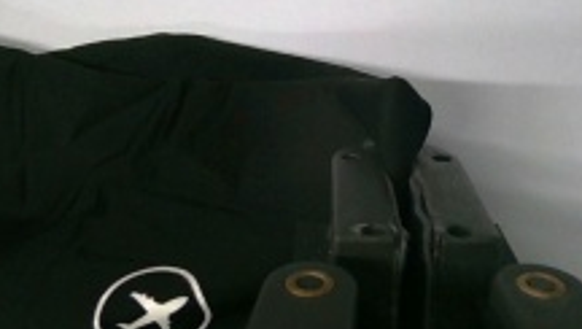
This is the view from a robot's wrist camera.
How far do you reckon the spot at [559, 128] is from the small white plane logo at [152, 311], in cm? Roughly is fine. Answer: Roughly 10 cm in a straight line.
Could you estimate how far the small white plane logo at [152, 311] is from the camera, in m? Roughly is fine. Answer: It's about 0.14 m away.
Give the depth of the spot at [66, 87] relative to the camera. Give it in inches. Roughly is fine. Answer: 8 in.
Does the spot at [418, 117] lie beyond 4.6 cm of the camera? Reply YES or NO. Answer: YES.
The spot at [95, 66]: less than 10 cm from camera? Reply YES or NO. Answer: NO.
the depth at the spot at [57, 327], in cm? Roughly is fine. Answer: Roughly 16 cm.
